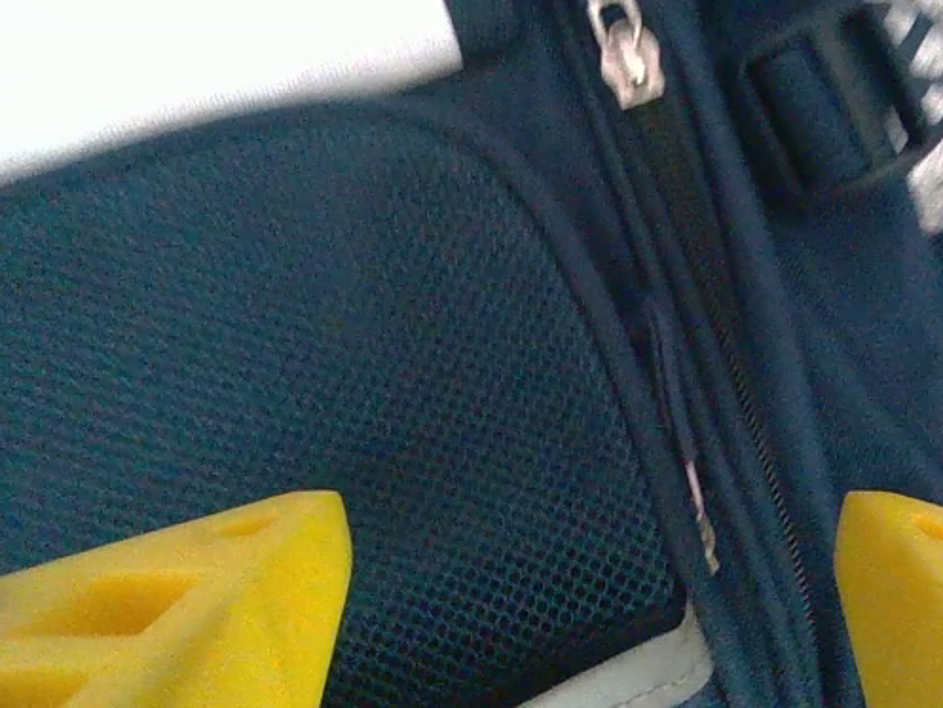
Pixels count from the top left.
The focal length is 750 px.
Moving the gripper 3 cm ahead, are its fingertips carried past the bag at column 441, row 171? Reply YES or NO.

NO.

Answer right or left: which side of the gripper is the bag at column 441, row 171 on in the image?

Left.

